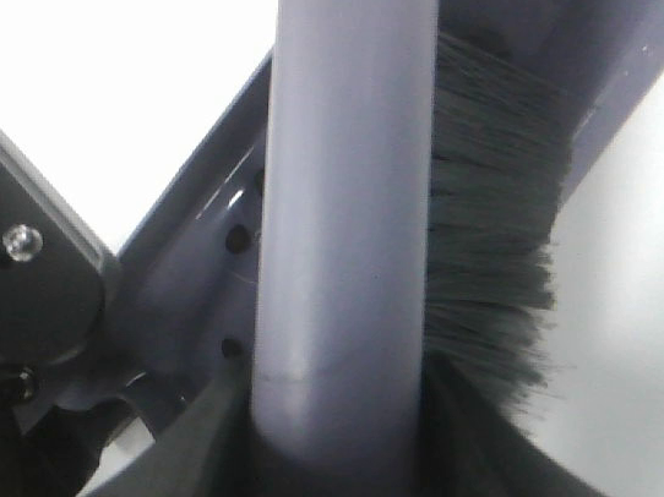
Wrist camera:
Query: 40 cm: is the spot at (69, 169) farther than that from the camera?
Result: No.
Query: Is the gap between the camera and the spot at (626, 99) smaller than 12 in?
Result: Yes.
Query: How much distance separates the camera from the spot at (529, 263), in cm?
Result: Approximately 17.7 cm.
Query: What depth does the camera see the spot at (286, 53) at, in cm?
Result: Approximately 10.0 cm.
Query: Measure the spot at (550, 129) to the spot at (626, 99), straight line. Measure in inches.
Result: Approximately 0.8 in.
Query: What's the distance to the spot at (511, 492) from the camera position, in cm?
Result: Approximately 7.3 cm.
